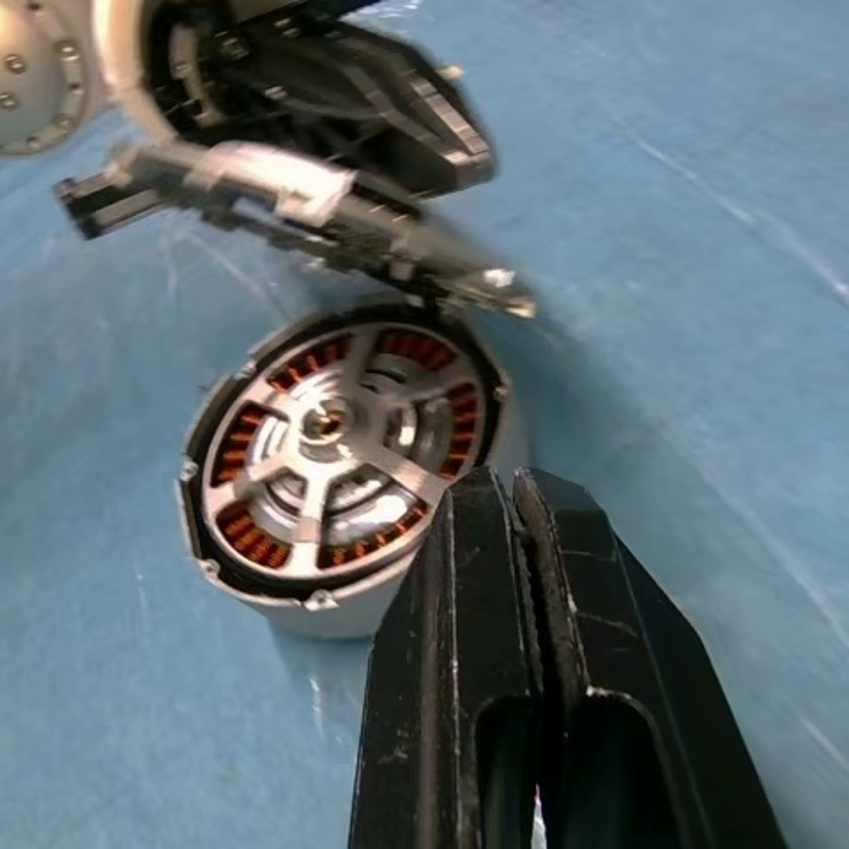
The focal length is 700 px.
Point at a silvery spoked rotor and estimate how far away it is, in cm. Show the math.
Location: (331, 462)
Endpoints: (236, 595), (422, 317)
Span in pixels = √((422 − 236)² + (595 − 317)²) = 334 px
Physical span ≈ 8.4 cm
Depth = focal length × physical span ÷ span in pixels = 700 × 8.4 ÷ 334 = 17.6 cm
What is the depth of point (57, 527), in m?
0.231
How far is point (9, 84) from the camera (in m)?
0.204
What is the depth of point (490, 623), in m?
0.065
